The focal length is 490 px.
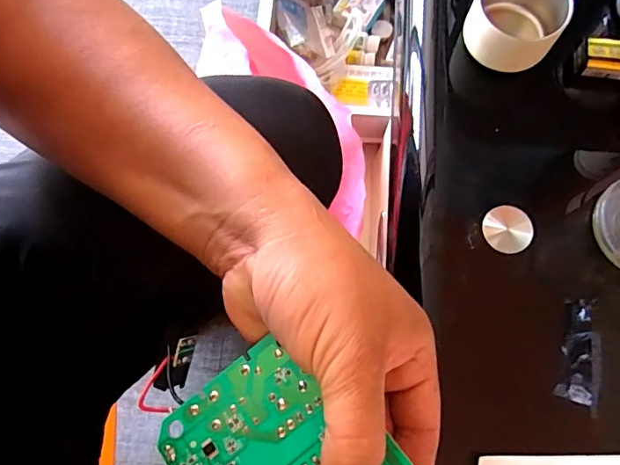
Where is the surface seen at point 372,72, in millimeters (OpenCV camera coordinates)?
(83, -214, 663)

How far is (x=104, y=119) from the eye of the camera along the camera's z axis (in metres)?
0.234

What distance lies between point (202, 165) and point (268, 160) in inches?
1.17

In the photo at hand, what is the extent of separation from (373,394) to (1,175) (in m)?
0.293

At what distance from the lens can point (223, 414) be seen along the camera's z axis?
0.214 m

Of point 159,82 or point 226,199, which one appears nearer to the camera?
point 226,199

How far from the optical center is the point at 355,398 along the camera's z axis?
178 millimetres

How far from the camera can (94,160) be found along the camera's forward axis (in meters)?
0.247

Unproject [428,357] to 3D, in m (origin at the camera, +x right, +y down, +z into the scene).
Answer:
(0.053, 0.056, 0.222)

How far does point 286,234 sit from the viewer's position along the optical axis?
0.197 metres

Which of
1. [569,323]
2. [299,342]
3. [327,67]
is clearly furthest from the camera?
[327,67]

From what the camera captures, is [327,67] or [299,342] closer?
[299,342]

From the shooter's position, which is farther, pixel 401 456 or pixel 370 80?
pixel 370 80

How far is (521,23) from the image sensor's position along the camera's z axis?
39.3cm

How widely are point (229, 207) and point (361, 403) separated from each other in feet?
0.313

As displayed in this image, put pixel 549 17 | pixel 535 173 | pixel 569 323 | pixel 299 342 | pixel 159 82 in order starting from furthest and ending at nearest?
pixel 535 173, pixel 569 323, pixel 549 17, pixel 159 82, pixel 299 342

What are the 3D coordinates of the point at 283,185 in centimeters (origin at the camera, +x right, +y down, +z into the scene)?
(-1.1, -2.0, 20.8)

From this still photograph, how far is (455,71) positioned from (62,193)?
318mm

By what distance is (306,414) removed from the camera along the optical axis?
208 millimetres

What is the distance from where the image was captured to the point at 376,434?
0.179m

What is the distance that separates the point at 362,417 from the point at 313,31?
0.587 m

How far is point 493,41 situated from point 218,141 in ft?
0.798

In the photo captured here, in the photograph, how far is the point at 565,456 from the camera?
1.000ft
